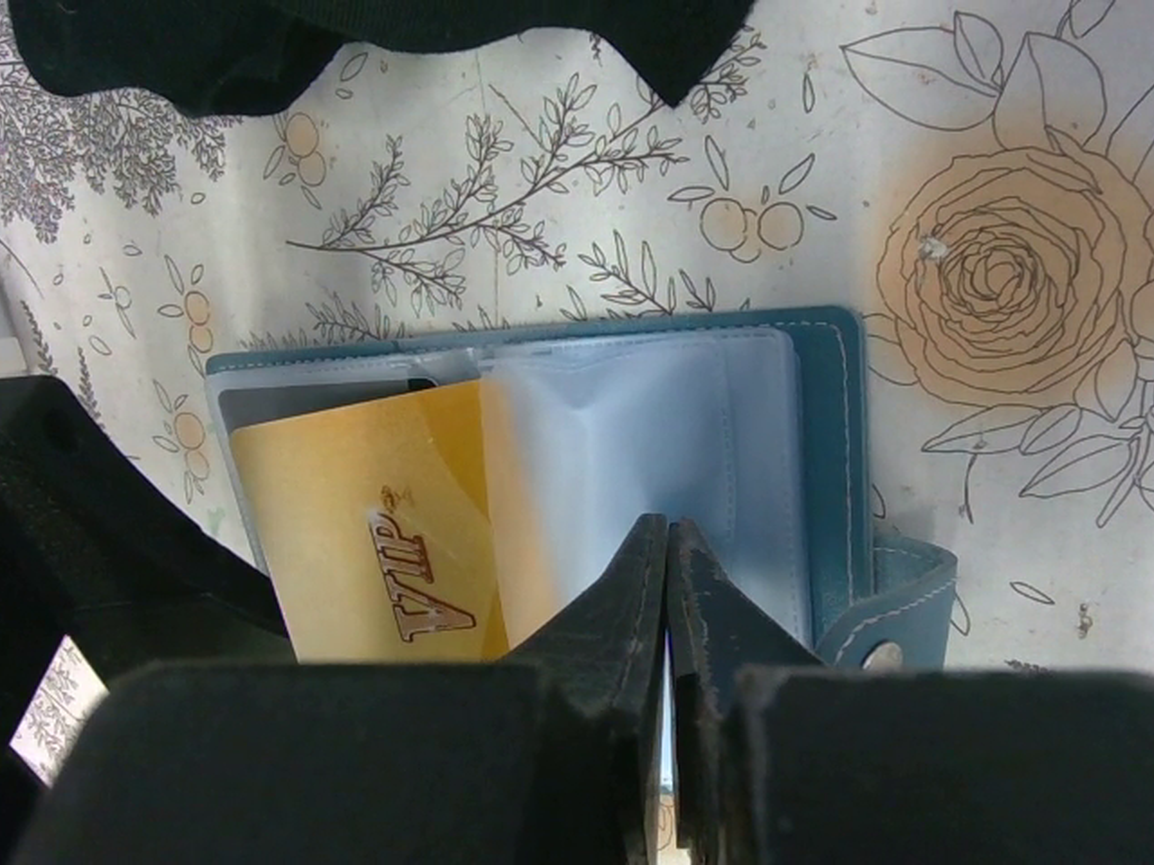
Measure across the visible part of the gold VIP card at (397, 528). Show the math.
Actual size ≈ 4.5 cm
Opposite edges: (259, 543), (489, 519)
Size in the image = √((489 - 259)² + (543 - 519)²) = 231 px
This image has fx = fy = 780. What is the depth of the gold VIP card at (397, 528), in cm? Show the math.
Depth = focal length · actual size / size in the image = 780 · 4.5 / 231 = 15.2 cm
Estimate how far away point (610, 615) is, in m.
0.09
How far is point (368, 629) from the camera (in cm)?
15.9
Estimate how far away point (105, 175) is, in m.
0.21
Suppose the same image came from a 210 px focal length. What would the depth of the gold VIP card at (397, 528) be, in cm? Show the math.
Depth = focal length · actual size / size in the image = 210 · 4.5 / 231 = 4.1 cm
